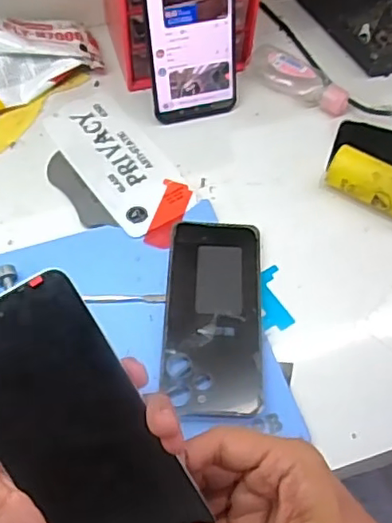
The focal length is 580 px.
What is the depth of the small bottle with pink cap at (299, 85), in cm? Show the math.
Endpoints: (253, 56), (348, 104)
Actual size: about 10.2 cm
Size in the image = sqrt((348 - 253)^2 + (104 - 56)^2) = 106 px
Depth = focal length * actual size / size in the image = 580 * 10.2 / 106 = 55.8 cm
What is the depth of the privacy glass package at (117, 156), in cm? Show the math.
Endpoints: (69, 102), (169, 223)
Actual size: about 13.9 cm
Size in the image = sqrt((169 - 69)^2 + (223 - 102)^2) = 157 px
Depth = focal length * actual size / size in the image = 580 * 13.9 / 157 = 51.4 cm
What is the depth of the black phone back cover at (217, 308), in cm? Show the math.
Endpoints: (211, 223), (211, 417)
Actual size: about 14.7 cm
Size in the image = 417 - 223 = 194 px
Depth = focal length * actual size / size in the image = 580 * 14.7 / 194 = 43.9 cm
